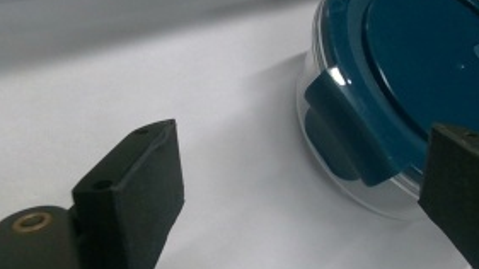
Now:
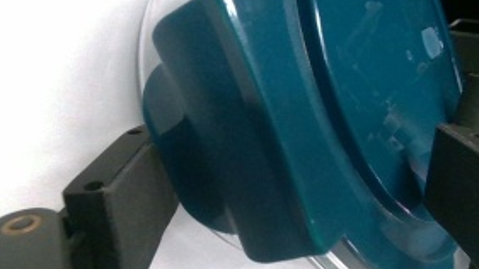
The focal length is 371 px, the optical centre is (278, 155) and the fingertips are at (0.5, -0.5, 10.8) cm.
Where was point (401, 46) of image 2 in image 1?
[455, 63]
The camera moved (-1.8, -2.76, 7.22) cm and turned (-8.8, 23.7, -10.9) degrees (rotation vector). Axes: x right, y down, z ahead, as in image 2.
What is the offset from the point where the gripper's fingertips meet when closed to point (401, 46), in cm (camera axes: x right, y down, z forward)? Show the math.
Match in image 1: (455, 63)
Lens distortion: small
Corrected for the turn = (455, 63) rotated by (8.8, -23.7, 10.9) degrees = (312, 33)
Parallax in x = 312 − 401 = -89 px
Pixels from centre = 312 − 278 = 34 px
Depth = (focal length × move right − pixels from centre × move ahead) ÷ parallax = (371 × (-1.8) − 34 × 7.22) ÷ (-89) = (-667.8 − 245.48) ÷ (-89) = -913.28 ÷ (-89) = 10.3 cm
Right of the camera = (x − centre x) × depth ÷ focal length = (401 − 278) × 10.3 ÷ 371 = 3.4 cm
Down from the camera = (y − centre y) × depth ÷ focal length = (46 − 155) × 10.3 ÷ 371 = -3.0 cm
Offset = (right, down, depth) − fingertips = (3.4, -3.0, 10.3) − (0.5, -0.5, 10.8) = (2.9, -2.5, -0.5) cm
Would the fingertips close on that exact spot? no
